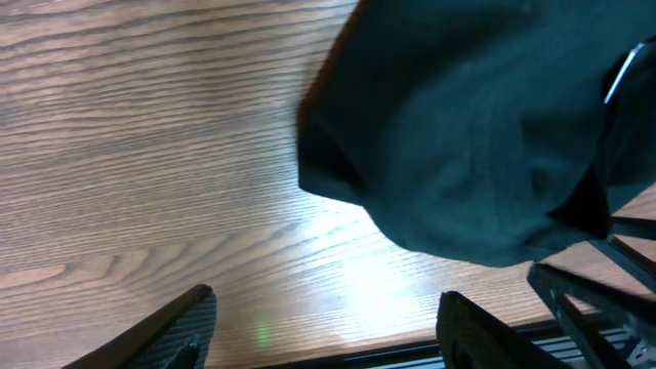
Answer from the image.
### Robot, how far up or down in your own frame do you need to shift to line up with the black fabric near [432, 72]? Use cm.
up 4.9

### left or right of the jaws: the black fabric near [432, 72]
right

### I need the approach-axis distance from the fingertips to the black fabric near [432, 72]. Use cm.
11.2

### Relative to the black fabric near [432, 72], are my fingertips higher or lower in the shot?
lower

